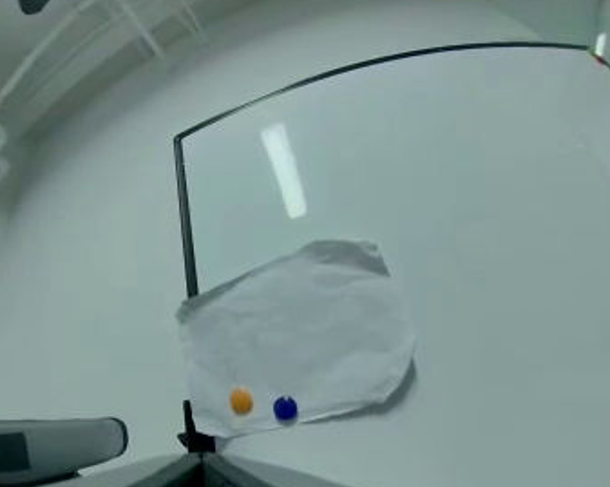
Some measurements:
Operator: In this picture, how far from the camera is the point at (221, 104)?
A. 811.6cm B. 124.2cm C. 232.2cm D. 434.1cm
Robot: B. 124.2cm
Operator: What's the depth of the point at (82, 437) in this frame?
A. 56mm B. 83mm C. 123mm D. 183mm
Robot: B. 83mm
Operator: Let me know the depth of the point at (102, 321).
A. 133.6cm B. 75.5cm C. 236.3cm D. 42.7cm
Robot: B. 75.5cm
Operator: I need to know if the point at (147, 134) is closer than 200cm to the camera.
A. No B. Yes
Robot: B. Yes
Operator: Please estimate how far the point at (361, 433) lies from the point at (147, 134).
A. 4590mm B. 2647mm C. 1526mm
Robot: C. 1526mm
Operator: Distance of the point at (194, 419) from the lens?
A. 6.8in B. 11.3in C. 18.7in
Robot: B. 11.3in
